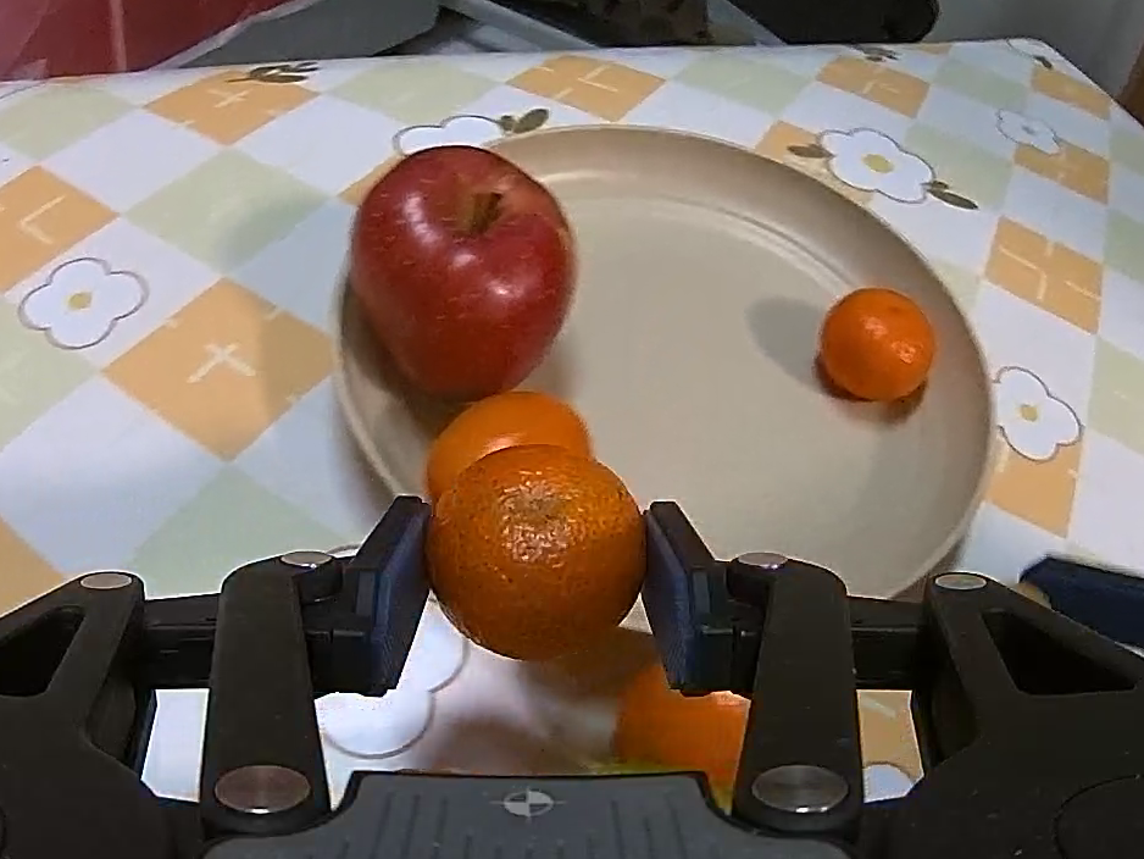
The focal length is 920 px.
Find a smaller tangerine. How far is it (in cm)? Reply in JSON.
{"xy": [877, 342], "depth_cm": 26.1}
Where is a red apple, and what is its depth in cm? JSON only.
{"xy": [464, 254], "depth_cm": 22.6}
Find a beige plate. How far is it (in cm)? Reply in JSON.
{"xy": [715, 259], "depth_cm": 31.3}
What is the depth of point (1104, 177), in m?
0.409
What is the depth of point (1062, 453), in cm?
27.1
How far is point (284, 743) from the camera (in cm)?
6.5
